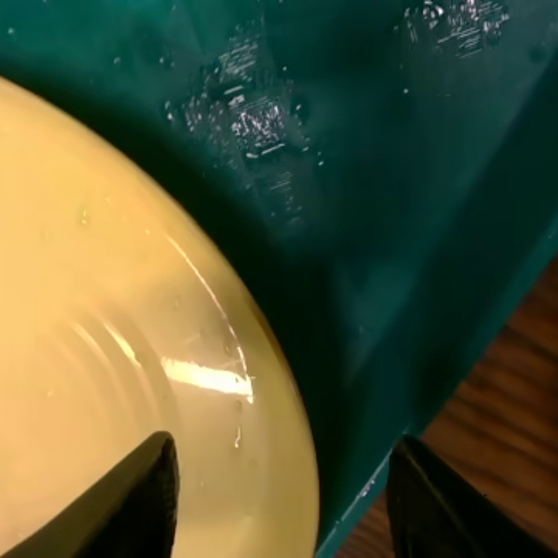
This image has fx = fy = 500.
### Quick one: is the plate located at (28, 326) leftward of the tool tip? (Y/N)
Y.

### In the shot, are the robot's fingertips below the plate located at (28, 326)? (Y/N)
Y.

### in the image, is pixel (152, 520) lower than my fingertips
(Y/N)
Y.

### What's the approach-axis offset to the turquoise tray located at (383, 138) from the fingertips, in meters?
Approx. 0.030 m.

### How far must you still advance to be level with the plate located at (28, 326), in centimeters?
Approx. 3.4 cm.

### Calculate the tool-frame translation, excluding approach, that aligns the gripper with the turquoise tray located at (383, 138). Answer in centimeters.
Right by 2.0 cm, up by 5.5 cm.

